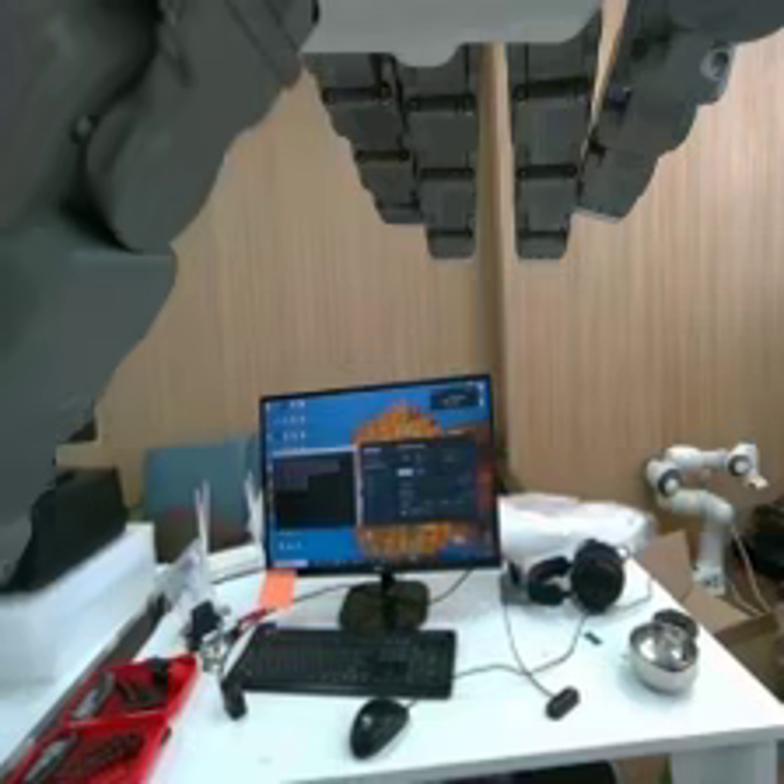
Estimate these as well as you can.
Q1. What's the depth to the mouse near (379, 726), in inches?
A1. Depth: 29.9 inches.

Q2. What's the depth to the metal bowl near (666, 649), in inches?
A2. Depth: 32.3 inches.

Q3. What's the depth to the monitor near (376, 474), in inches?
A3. Depth: 43.1 inches.

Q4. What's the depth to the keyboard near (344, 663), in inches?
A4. Depth: 36.7 inches.

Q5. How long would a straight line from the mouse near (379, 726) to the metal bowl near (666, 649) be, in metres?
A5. It's about 0.501 metres.

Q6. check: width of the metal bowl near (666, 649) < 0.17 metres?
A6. Yes

